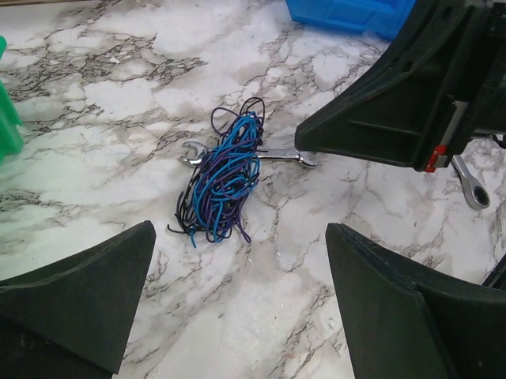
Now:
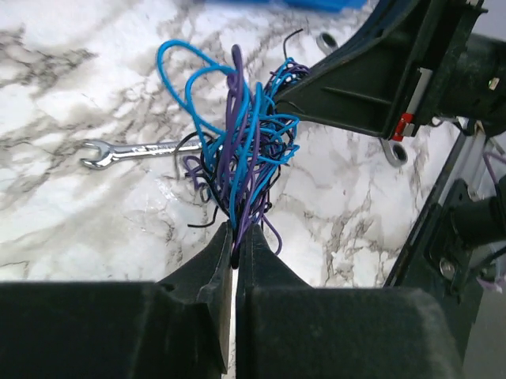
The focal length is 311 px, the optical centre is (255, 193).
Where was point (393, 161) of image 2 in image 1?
[472, 203]
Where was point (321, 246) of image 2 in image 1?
hidden
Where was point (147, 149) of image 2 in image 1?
hidden
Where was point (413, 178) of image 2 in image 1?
[493, 225]
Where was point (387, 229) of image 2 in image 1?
[457, 271]
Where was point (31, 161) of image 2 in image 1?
[142, 141]
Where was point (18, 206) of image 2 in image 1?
[126, 176]
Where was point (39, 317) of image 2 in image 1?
on the gripper
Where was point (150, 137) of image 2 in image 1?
hidden
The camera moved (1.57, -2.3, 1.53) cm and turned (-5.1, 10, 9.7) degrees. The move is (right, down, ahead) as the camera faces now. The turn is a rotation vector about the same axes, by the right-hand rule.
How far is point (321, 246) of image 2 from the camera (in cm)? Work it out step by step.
Same point in image 1: hidden, so can't triangulate
Depth by eye ≈ 33.3 cm
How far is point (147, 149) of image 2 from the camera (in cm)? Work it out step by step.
Same point in image 1: hidden, so can't triangulate
Depth by eye ≈ 27.4 cm
